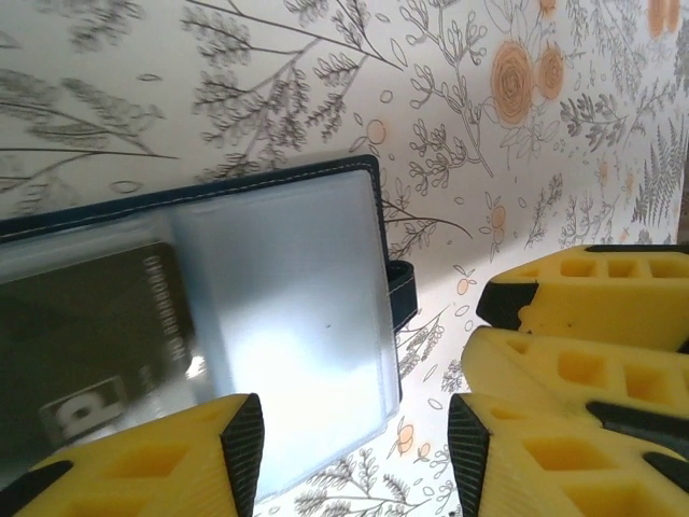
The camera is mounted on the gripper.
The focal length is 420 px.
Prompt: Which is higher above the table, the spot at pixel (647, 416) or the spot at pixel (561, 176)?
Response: spot at pixel (647, 416)

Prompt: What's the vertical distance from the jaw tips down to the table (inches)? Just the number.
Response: 2.0

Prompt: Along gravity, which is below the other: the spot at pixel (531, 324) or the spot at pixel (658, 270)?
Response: spot at pixel (531, 324)

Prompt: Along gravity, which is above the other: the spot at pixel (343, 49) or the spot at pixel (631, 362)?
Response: spot at pixel (631, 362)

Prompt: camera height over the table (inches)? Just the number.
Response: 4.5

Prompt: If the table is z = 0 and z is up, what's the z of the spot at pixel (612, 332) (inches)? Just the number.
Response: 3.0

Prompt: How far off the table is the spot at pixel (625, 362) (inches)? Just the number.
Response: 3.5

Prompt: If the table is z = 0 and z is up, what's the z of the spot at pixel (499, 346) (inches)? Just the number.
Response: 2.4

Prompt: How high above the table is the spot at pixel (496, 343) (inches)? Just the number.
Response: 2.4

